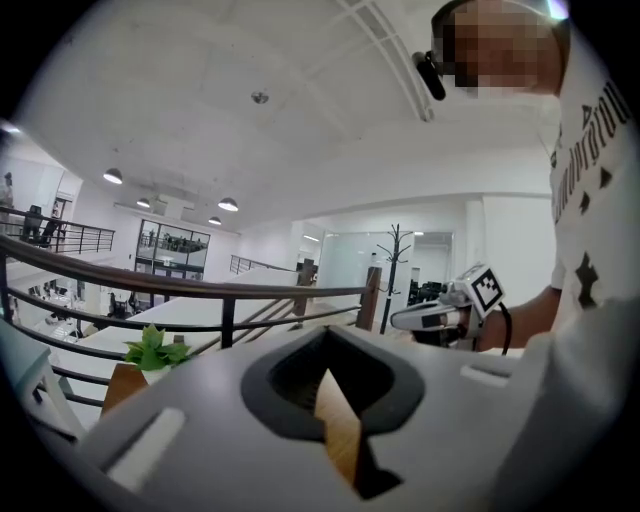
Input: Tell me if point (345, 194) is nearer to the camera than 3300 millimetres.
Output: Yes.
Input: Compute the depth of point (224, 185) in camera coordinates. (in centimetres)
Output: Roughly 410.7 centimetres.
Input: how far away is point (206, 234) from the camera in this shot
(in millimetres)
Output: Somewhere near 5638 millimetres.
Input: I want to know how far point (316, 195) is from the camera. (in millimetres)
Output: It's 2753 millimetres away.
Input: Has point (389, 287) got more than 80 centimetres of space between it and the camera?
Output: Yes.
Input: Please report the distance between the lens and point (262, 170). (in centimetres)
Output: Point (262, 170) sits about 348.7 centimetres away.
